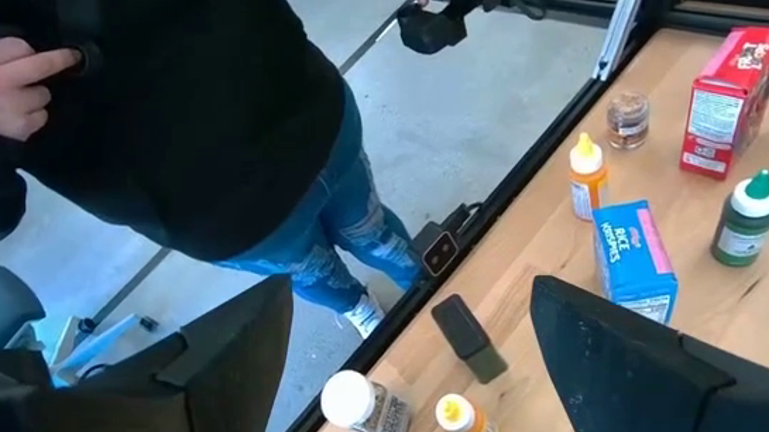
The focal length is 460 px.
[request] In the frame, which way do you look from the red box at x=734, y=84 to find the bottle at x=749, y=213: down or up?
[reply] Down
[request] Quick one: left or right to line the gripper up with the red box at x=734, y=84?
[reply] Right
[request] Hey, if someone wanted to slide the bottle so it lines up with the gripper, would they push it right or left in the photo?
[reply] Left
